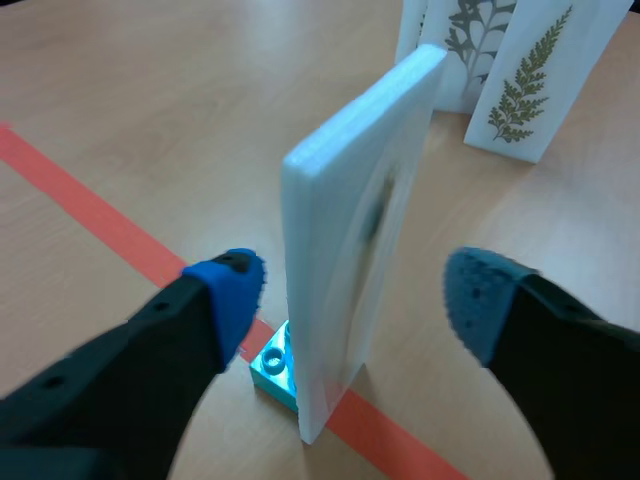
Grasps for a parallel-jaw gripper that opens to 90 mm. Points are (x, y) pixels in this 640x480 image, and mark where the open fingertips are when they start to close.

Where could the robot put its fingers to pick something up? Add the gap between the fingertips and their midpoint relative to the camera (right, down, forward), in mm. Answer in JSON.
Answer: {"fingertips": [[220, 304], [465, 137]], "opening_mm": 83, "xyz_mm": [10, -10, 96]}

